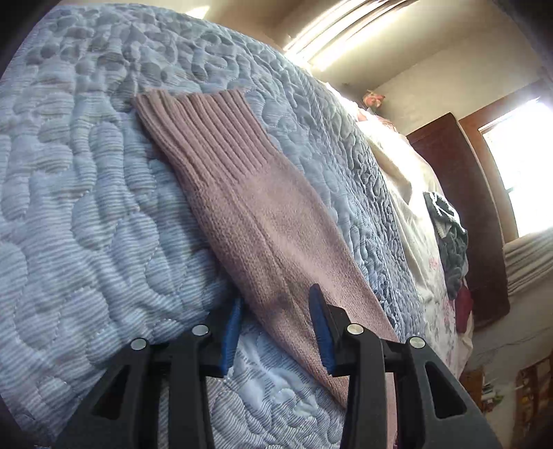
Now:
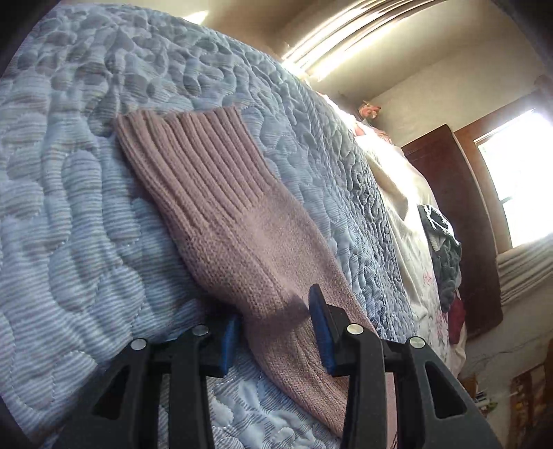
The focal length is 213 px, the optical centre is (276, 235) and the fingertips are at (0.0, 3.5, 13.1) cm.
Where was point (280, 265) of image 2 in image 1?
[280, 224]
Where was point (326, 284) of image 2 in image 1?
[328, 249]
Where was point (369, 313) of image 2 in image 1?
[372, 285]
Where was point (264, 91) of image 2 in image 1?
[265, 77]
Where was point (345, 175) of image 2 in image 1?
[346, 154]
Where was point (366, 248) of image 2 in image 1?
[367, 222]
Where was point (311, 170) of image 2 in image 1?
[311, 146]
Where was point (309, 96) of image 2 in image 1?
[309, 82]
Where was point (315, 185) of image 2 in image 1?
[315, 159]
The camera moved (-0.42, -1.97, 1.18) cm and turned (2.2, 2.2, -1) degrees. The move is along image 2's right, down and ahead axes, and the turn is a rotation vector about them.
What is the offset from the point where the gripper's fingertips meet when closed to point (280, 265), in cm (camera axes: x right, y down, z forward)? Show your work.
In image 1: (280, 224)
Lens distortion: small
Without the rotation = (280, 224) rotated by (-2.2, -2.2, 1) degrees = (272, 232)
Shift in y = 232 - 265 = -33 px
Pixels from centre = 232 - 235 = -3 px
Depth = (focal length * move down - pixels from centre * move ahead) / shift = (213 * (-1.97) - (-3) * 1.18) / (-33) = (-419.61 - (-3.54)) / (-33) = -416.07 / (-33) = 12.6 cm
Right of the camera = (x - centre x) * depth / focal length = (280 - 276) * 12.6 / 213 = 0.2 cm
Down from the camera = (y - centre y) * depth / focal length = (265 - 235) * 12.6 / 213 = 1.8 cm
Offset = (right, down, depth) - fingertips = (0.2, 1.8, 12.6) - (0.0, 3.5, 13.1) = (0.2, -1.7, -0.5) cm
Would closing now pinch that exact spot? maybe
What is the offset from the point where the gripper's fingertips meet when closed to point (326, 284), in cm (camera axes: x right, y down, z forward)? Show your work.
In image 1: (328, 249)
Lens distortion: too large to triangulate
Depth by eye ≈ 15.2 cm
Right of the camera ≈ 3.7 cm
Down from the camera ≈ 3.7 cm
Offset = (right, down, depth) - fingertips = (3.7, 3.7, 15.2) - (0.0, 3.5, 13.1) = (3.7, 0.2, 2.1) cm
Would closing now pinch that exact spot? no
